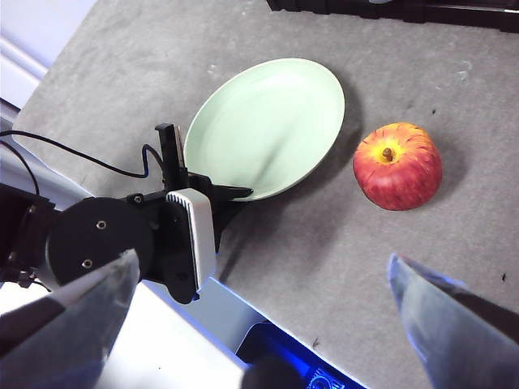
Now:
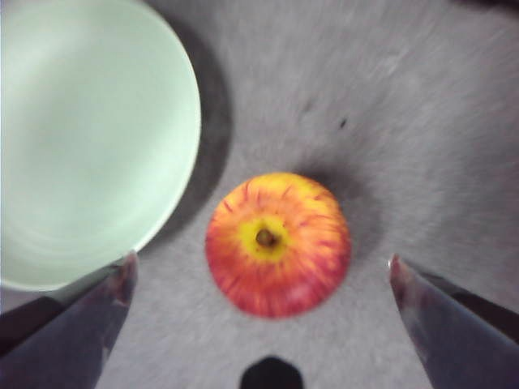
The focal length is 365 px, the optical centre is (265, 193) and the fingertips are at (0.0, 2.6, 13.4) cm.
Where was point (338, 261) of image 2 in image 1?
[431, 157]
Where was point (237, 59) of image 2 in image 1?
[362, 87]
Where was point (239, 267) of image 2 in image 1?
[374, 167]
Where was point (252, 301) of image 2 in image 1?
[382, 182]
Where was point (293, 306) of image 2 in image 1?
[407, 182]
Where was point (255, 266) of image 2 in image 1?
[382, 165]
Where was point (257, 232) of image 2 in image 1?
[383, 149]
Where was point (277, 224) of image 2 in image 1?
[394, 144]
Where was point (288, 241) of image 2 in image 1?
[401, 151]
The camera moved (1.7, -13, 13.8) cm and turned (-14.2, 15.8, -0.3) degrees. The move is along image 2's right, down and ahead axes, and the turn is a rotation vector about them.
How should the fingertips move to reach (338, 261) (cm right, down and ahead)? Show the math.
Match in image 1: (431, 157)
Lens distortion: small
Corrected for the turn = (431, 157) rotated by (14.2, -15.8, 0.3) degrees = (326, 69)
Shift in y = 69 - 261 = -192 px
Pixels from centre = 69 - 193 = -124 px
Depth = (focal length × move down - pixels from centre × move ahead) / shift = (365 × (-13) - (-124) × 13.8) / (-192) = (-4745 - (-1711.2)) / (-192) = -3033.8 / (-192) = 15.8 cm
Right of the camera = (x - centre x) × depth / focal length = (338 - 265) × 15.8 / 365 = 3.2 cm
Down from the camera = (y - centre y) × depth / focal length = (261 - 193) × 15.8 / 365 = 2.9 cm
From the fingertips = (right, down, depth) - fingertips = (3.2, 2.9, 15.8) - (0.0, 2.6, 13.4) = (3.2, 0.3, 2.4) cm
Between the fingers? no
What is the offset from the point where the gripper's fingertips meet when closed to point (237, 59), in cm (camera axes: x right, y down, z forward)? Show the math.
Match in image 1: (362, 87)
Lens distortion: small
Corrected for the turn = (362, 87) rotated by (14.2, -15.8, 0.3) degrees = (264, -15)
Shift in y = -15 - 59 = -74 px
Pixels from centre = -15 - 193 = -208 px
Depth = (focal length × move down - pixels from centre × move ahead) / shift = (365 × (-13) - (-208) × 13.8) / (-74) = (-4745 - (-2870.4)) / (-74) = -1874.6 / (-74) = 25.3 cm
Right of the camera = (x - centre x) × depth / focal length = (237 - 265) × 25.3 / 365 = -1.9 cm
Down from the camera = (y - centre y) × depth / focal length = (59 - 193) × 25.3 / 365 = -9.3 cm
From the fingertips = (right, down, depth) - fingertips = (-1.9, -9.3, 25.3) - (0.0, 2.6, 13.4) = (-1.9, -11.9, 11.9) cm
Between the fingers? no
